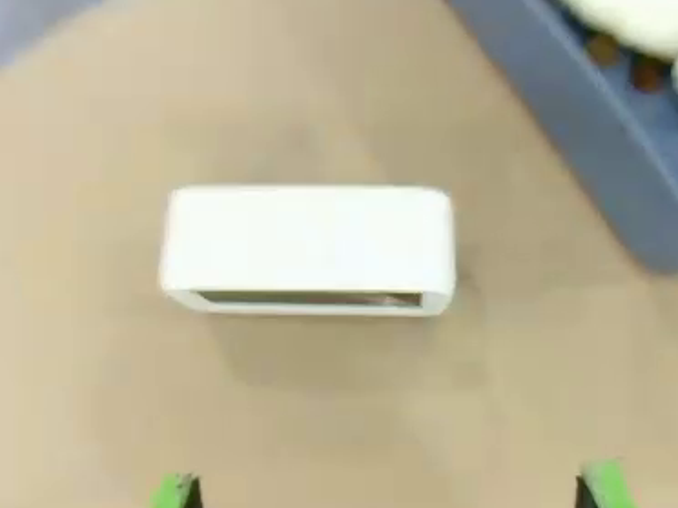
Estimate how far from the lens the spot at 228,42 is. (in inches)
Approximately 15.9 in
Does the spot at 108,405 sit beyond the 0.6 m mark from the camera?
No
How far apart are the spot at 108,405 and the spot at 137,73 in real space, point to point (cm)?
Approximately 20.7 cm
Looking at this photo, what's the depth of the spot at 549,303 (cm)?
Approximately 34.8 cm
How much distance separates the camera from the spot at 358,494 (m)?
Approximately 0.330 m
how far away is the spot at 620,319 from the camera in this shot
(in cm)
Approximately 34.3 cm
